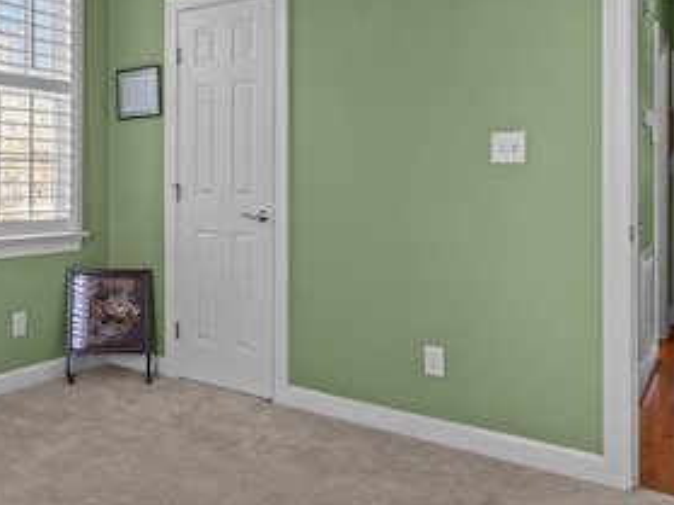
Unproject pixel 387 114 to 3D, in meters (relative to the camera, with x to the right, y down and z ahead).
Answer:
(0.21, -0.61, 3.37)

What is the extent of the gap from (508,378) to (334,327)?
0.78 metres

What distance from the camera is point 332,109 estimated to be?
3504 millimetres

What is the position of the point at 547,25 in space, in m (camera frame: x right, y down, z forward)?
(0.77, -0.87, 3.02)

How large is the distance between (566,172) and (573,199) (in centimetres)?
10

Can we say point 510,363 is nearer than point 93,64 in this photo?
Yes

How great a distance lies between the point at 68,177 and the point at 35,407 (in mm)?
1226

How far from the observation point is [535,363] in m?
3.18

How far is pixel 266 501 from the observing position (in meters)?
2.69

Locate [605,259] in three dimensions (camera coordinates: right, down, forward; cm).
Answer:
(93, 1, 301)

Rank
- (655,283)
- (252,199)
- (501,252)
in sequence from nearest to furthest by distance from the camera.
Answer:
(501,252), (252,199), (655,283)

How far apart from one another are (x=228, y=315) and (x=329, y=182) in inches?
36.4

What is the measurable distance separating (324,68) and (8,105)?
5.16 feet

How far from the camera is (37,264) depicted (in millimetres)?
3768

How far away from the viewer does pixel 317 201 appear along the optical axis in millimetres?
3584

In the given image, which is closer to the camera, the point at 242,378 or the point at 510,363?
the point at 510,363

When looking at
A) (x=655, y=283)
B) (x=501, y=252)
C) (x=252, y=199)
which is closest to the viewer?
(x=501, y=252)

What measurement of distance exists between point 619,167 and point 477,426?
115cm

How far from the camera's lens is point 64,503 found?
2.52 metres

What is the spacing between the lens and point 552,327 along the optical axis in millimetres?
3137

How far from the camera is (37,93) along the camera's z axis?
364 cm

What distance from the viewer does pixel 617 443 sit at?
3.04 metres

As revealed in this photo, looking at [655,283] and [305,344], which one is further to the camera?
[655,283]
